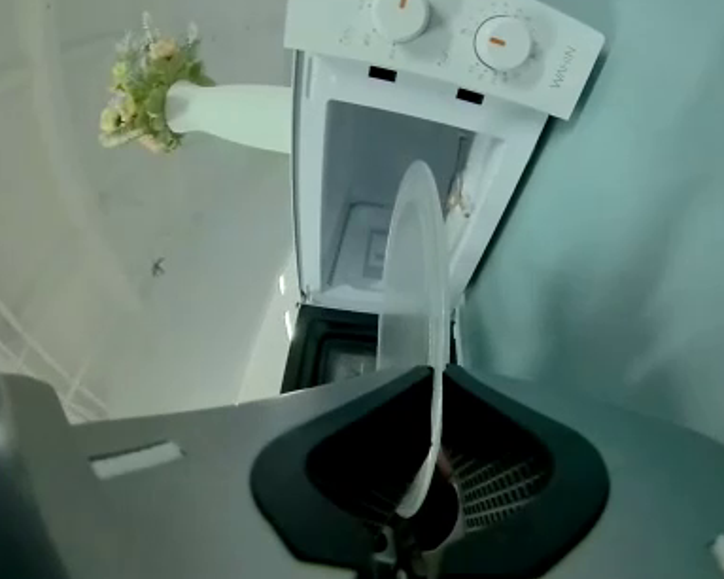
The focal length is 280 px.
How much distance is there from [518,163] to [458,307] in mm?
249

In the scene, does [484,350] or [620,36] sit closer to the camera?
[620,36]

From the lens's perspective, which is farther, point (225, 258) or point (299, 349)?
point (225, 258)

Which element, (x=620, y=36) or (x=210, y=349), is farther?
(x=210, y=349)

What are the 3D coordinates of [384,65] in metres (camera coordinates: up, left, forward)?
(0.161, -0.008, 0.170)

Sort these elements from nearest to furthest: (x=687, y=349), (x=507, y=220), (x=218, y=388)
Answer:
(x=687, y=349)
(x=507, y=220)
(x=218, y=388)

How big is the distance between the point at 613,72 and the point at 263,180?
187.97 inches

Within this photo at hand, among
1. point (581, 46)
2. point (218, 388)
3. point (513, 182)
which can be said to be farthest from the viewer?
point (218, 388)

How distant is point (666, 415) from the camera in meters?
0.094

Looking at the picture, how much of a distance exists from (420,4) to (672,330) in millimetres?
250

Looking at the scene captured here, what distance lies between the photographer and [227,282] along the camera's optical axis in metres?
3.643

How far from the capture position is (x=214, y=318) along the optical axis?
11.274ft

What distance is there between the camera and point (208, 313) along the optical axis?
3410 mm

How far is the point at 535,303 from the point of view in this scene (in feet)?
0.768

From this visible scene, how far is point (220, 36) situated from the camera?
260.9 cm

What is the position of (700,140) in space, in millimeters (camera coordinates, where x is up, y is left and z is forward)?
(69, -168, 66)

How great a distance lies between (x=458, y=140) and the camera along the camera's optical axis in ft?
1.380

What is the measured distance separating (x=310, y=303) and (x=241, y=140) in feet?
0.849

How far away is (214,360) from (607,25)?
3.841 metres

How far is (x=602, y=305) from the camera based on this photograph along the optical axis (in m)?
0.149

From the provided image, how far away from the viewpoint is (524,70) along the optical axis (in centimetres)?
14.7

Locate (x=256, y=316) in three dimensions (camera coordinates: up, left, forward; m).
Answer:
(-0.362, 1.339, 3.747)

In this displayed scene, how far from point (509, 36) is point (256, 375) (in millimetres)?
4093
